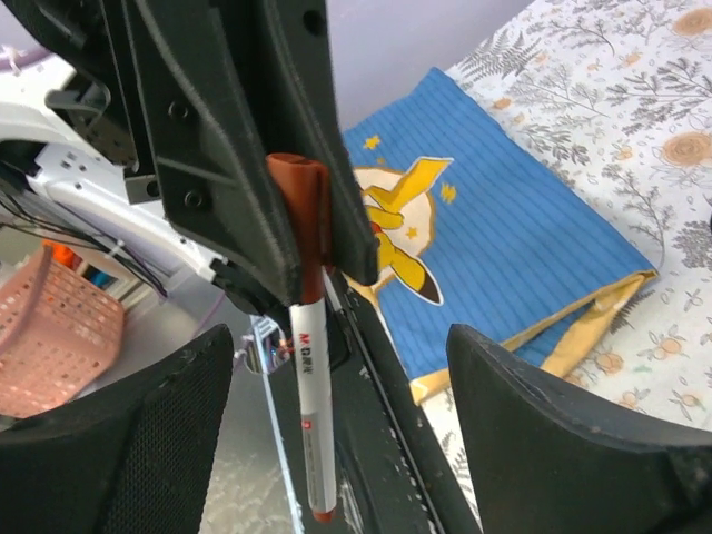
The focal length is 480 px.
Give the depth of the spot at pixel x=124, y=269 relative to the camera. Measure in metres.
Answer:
0.898 m
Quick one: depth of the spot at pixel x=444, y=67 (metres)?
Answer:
0.777 m
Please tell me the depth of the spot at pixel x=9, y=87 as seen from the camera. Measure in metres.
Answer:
0.321 m
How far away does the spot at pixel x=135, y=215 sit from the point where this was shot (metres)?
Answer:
0.468 m
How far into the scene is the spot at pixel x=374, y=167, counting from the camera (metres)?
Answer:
0.678 m
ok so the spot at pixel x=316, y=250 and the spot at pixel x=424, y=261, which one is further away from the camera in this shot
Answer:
the spot at pixel x=424, y=261
